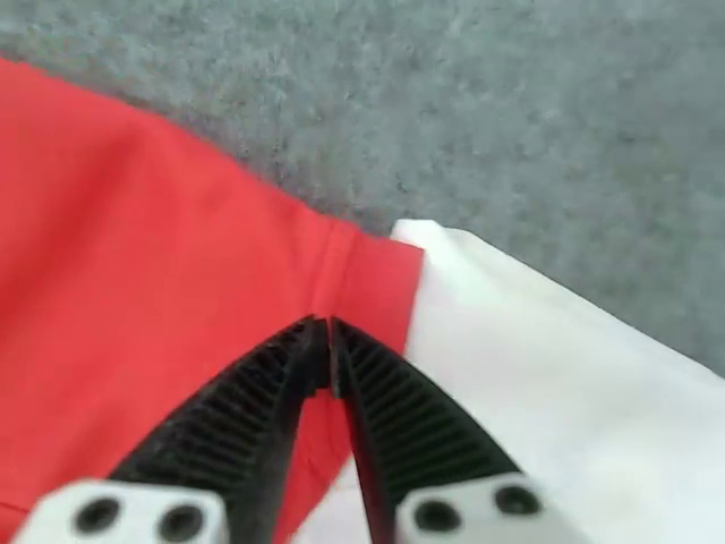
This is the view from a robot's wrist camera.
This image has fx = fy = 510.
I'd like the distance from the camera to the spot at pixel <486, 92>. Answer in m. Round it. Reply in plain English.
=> It's roughly 0.16 m from the lens.
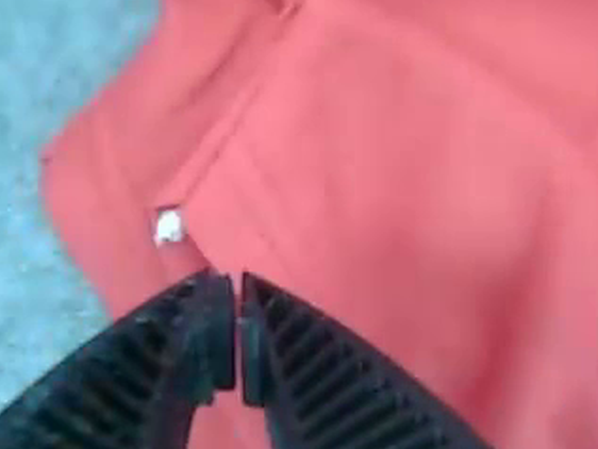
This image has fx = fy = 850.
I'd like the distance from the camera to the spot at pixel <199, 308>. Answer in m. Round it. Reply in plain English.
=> It's roughly 0.13 m from the lens.
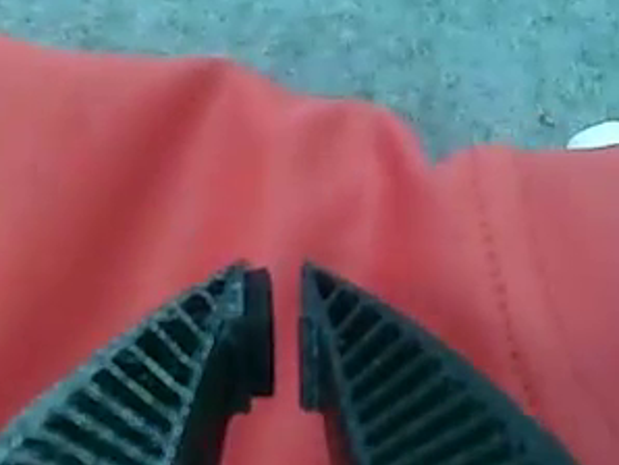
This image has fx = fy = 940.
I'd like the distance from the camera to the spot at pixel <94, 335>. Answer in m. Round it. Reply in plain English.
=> It's roughly 0.16 m from the lens.
